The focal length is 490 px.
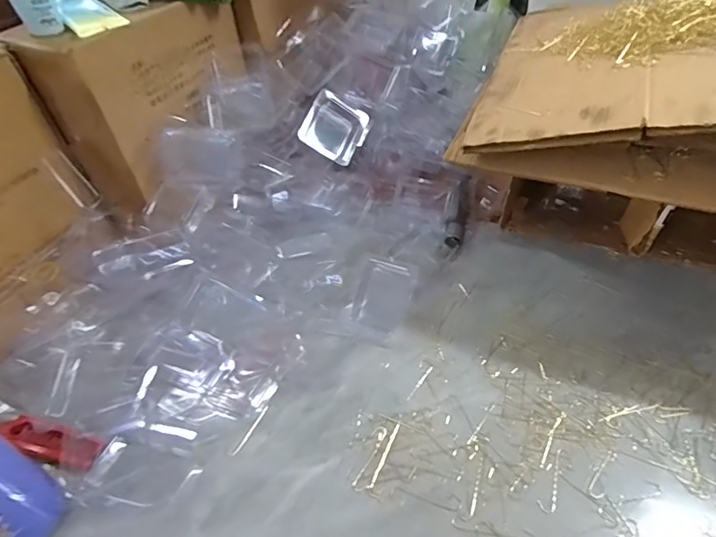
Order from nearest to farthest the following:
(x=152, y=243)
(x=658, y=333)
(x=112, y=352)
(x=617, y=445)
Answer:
(x=617, y=445), (x=658, y=333), (x=112, y=352), (x=152, y=243)

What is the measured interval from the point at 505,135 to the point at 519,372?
25.3 cm

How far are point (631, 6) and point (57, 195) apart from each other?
70.4cm

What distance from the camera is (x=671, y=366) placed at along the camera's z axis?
0.483 metres

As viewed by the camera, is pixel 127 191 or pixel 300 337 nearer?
pixel 300 337

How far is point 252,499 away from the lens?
455 mm

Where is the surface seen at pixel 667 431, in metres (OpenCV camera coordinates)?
(0.308, 0.162, 0.436)

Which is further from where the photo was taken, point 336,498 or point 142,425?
point 142,425

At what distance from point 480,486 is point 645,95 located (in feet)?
1.297

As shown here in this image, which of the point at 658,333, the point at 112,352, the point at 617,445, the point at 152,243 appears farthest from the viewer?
the point at 152,243

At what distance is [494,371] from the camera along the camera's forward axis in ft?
1.694

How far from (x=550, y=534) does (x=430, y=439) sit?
0.438 ft

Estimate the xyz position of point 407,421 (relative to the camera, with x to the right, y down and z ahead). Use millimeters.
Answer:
(54, 153, 486)

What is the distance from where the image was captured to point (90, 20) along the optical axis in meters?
0.603

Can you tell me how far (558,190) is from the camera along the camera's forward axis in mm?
690

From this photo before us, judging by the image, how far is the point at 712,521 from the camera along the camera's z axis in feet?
1.233

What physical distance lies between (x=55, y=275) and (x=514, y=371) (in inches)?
21.27

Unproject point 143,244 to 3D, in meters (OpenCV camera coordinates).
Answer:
(-0.247, -0.029, 0.637)

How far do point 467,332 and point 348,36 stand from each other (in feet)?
1.504

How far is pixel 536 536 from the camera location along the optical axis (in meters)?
0.387

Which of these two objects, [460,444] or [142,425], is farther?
[142,425]

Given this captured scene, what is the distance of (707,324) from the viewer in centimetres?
51.2

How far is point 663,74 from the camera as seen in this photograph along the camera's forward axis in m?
0.433
